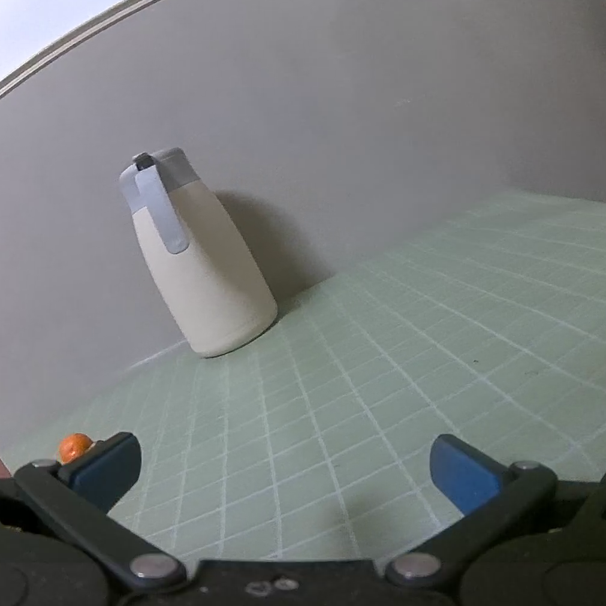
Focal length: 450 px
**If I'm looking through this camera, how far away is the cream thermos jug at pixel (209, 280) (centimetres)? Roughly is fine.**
Roughly 53 cm from the viewpoint.

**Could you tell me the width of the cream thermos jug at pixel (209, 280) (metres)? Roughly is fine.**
About 0.12 m across.

